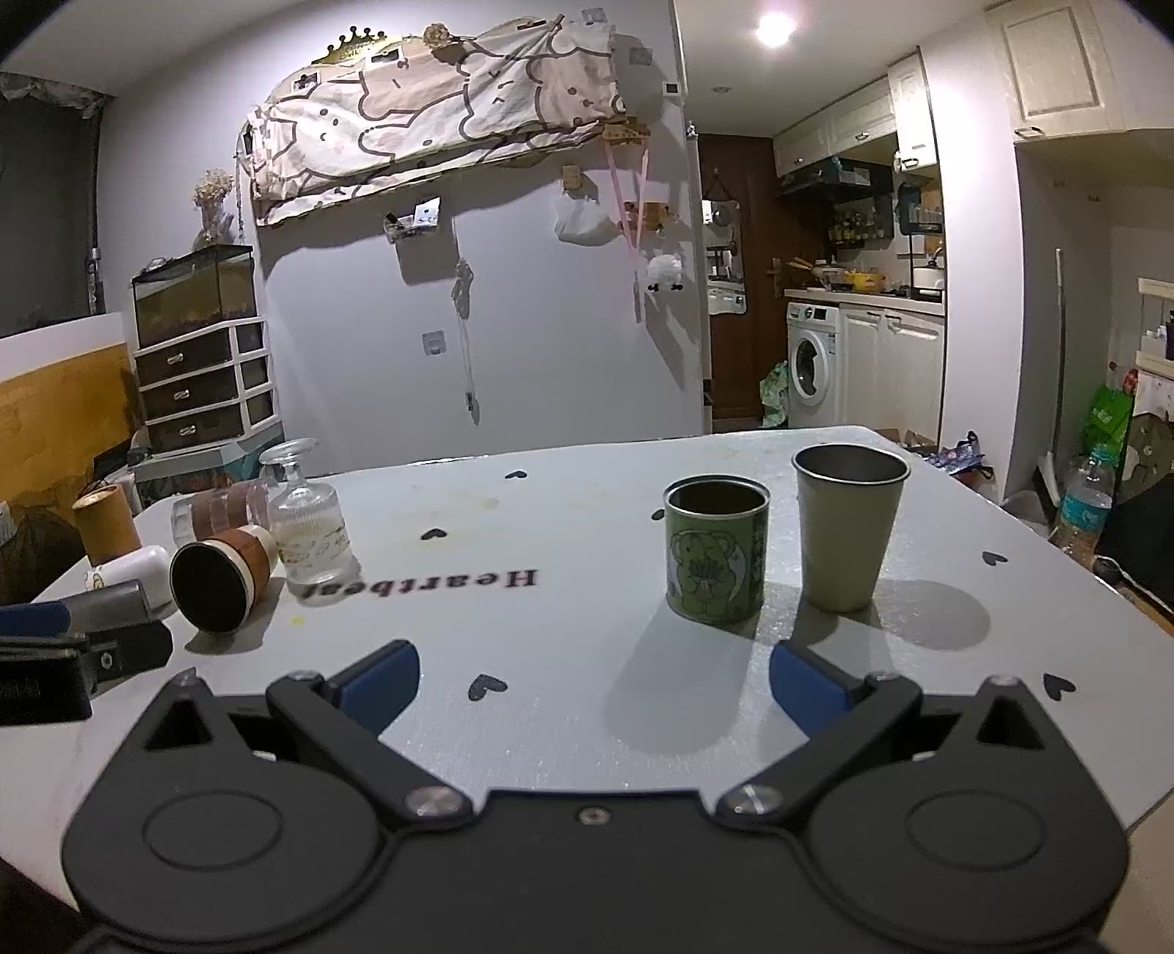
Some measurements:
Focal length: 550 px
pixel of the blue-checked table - not found
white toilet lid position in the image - not found
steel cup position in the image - (848,529)
